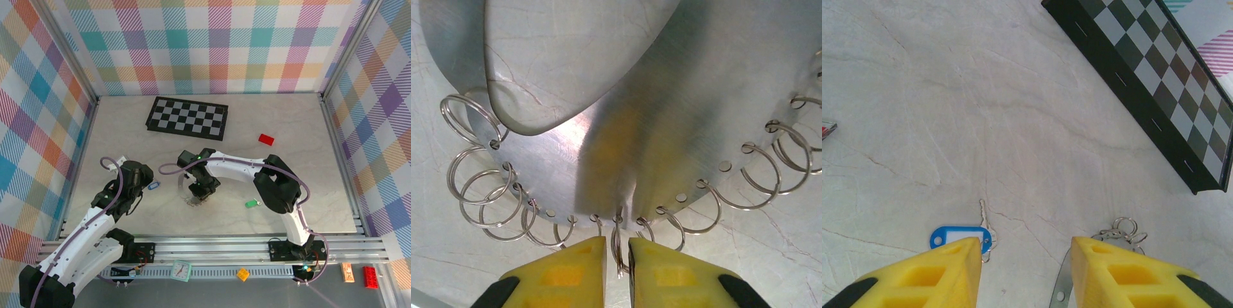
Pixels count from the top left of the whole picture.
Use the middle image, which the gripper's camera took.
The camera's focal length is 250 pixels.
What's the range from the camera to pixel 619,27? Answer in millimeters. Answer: approx. 76 millimeters
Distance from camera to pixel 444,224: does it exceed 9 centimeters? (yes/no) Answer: yes
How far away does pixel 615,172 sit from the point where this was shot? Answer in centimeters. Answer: approx. 9.7 centimeters
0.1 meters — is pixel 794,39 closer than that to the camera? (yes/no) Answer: yes
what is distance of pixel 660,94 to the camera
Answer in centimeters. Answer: approx. 8.3 centimeters
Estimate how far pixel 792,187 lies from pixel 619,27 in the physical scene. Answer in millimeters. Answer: approx. 86 millimeters
